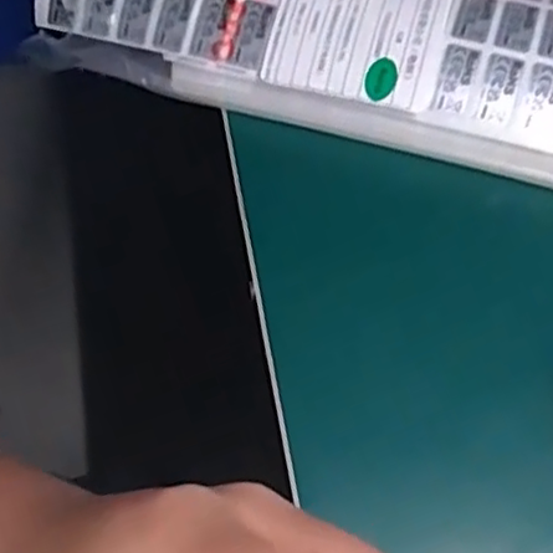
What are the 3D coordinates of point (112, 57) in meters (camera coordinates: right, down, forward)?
(-0.081, -0.105, 0.375)

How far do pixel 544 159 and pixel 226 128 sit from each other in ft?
0.483

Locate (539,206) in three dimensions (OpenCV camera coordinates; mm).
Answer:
(116, -29, 339)

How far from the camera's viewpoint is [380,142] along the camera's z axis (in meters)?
0.354

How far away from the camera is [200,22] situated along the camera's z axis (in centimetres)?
36.0

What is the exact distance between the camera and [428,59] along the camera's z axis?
346 millimetres

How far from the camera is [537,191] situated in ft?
1.121

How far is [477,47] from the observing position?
34.7 cm

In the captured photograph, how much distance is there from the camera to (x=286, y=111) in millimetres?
359

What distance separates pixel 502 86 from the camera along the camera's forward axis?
1.119 ft

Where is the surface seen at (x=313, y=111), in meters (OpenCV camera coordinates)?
(0.016, -0.074, 0.355)

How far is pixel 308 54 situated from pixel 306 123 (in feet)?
0.098

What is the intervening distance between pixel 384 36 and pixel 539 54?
0.068 meters

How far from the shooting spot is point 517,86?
0.341m

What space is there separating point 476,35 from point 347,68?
59mm

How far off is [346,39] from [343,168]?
56 millimetres

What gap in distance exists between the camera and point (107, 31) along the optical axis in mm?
368
